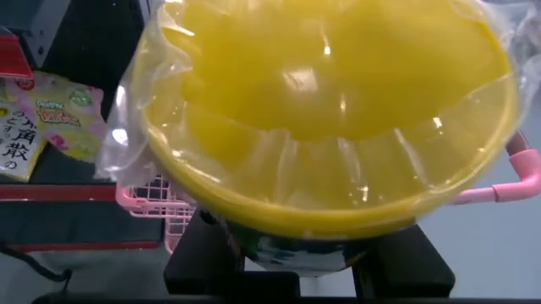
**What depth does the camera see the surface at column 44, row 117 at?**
approx. 51.6 cm

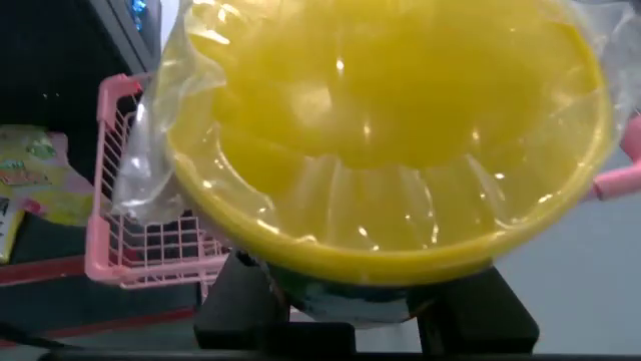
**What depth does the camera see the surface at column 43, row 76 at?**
approx. 55.6 cm

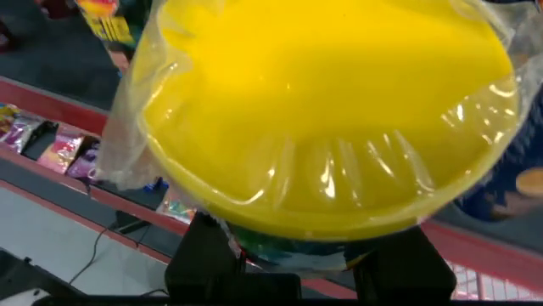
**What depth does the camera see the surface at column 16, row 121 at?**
approx. 91.8 cm

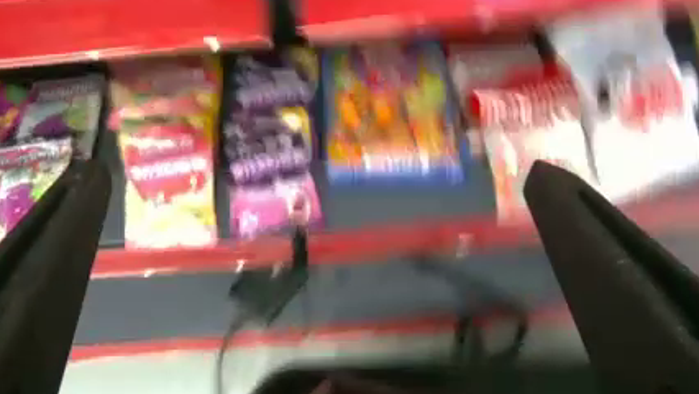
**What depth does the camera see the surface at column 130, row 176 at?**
approx. 60.9 cm

